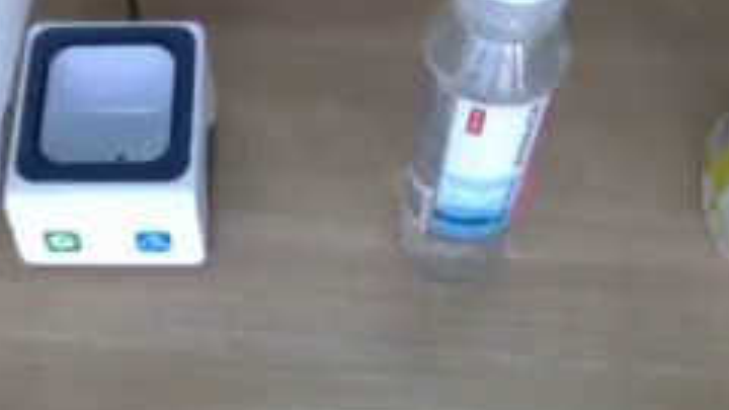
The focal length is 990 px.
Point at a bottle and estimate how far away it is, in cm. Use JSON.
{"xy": [493, 47], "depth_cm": 36.0}
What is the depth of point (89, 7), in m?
0.61
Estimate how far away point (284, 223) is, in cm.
52.6
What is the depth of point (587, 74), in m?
0.58
